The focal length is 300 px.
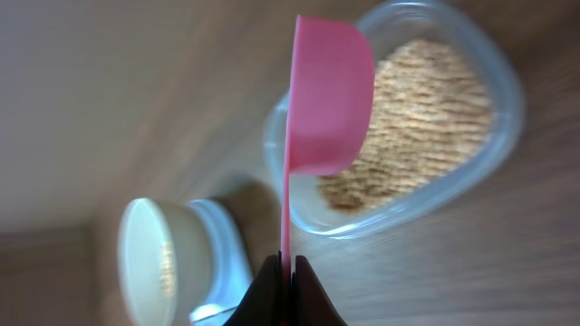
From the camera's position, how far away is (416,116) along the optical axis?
0.668 feet

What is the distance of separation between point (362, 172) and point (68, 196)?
88.6cm

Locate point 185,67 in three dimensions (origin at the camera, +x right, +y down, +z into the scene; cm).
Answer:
(-17.8, -16.7, 51.2)

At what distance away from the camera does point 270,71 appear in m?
0.35

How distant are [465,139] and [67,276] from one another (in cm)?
116.2

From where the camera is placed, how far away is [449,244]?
0.21m

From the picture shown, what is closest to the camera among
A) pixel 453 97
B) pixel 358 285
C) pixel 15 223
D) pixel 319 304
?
pixel 319 304

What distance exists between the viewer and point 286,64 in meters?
0.34

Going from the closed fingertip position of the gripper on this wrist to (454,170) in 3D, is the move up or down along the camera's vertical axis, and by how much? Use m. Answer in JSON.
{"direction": "up", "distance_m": 0.031}

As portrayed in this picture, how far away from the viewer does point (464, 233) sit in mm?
208

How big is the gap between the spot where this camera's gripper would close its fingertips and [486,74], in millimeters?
131

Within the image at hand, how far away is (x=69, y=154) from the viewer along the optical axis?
0.66m

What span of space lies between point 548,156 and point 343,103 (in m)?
0.16

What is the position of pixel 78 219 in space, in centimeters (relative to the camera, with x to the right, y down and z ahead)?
(-68.3, 18.7, 95.3)

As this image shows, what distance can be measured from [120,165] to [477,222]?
2.605 feet

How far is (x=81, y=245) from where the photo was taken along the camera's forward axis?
988 mm

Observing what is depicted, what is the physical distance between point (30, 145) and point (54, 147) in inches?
1.56

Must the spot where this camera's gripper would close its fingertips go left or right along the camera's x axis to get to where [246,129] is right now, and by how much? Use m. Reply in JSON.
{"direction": "left", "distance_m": 0.052}

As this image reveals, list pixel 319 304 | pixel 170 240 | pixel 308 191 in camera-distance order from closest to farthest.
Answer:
pixel 319 304, pixel 308 191, pixel 170 240

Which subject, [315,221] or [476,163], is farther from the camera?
[315,221]

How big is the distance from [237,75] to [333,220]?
0.869 ft

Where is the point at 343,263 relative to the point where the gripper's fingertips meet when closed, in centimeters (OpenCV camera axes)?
(5.4, 6.2, 18.4)

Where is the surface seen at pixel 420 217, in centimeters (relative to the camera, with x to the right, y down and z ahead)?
(10.5, 4.3, 22.9)

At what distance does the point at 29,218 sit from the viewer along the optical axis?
2.742 ft

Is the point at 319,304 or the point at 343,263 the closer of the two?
the point at 319,304

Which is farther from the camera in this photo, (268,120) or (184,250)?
(268,120)

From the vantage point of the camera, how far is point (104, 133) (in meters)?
0.64
